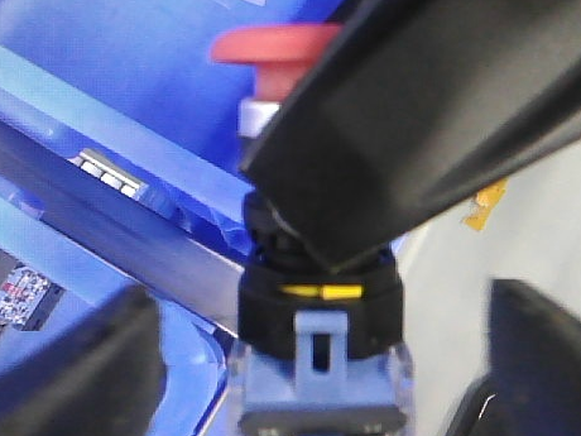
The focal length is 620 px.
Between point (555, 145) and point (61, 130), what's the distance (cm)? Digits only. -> 22.7
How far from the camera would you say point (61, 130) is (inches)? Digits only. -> 10.2
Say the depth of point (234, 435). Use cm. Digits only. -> 10.3
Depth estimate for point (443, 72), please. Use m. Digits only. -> 0.075
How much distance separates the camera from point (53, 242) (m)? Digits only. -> 0.234
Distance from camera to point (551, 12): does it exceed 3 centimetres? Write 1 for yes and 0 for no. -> 1
